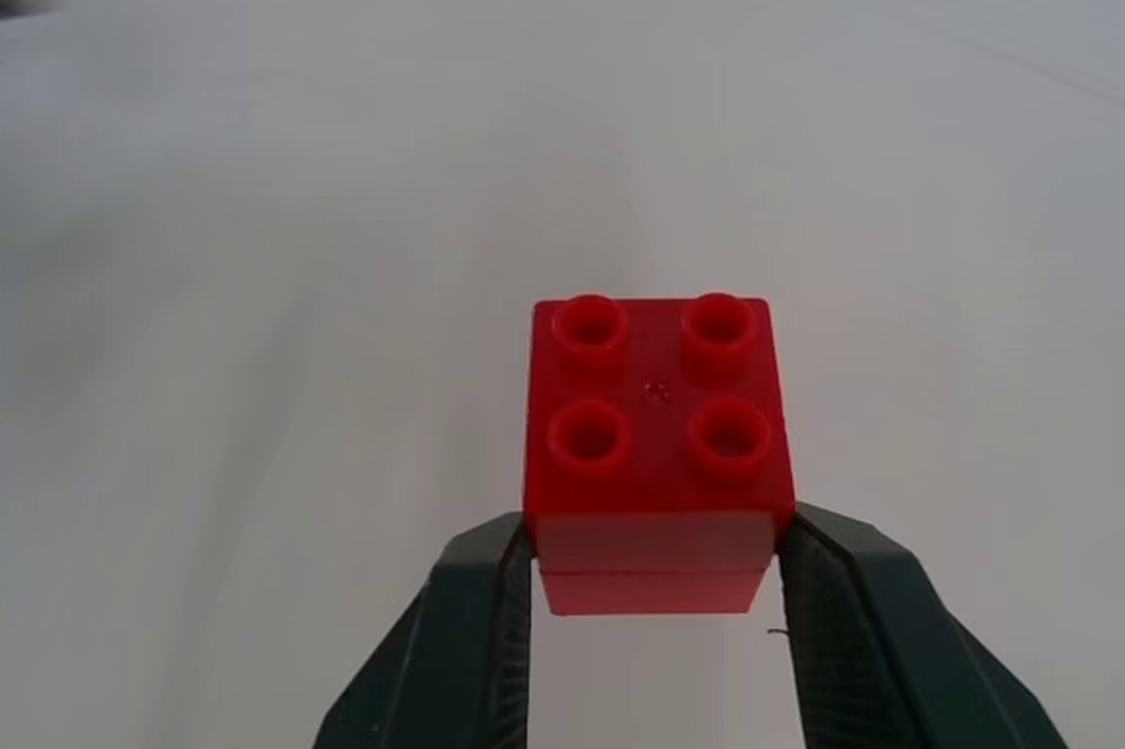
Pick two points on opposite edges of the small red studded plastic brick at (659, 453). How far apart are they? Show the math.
Actual size ≈ 3.1 cm
Endpoints: (525, 456), (788, 452)
Size in the image = √((788 - 525)² + (456 - 452)²) = 263 px
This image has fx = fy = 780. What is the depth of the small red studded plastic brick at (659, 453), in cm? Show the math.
Distance from the camera = focal length × actual size / size in the image = 780 × 3.1 / 263 = 9.2 cm
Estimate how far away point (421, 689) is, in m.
0.063
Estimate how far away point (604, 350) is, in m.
0.094
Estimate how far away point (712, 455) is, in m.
0.087
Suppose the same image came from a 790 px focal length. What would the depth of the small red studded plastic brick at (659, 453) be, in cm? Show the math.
Distance from the camera = focal length × actual size / size in the image = 790 × 3.1 / 263 = 9.3 cm
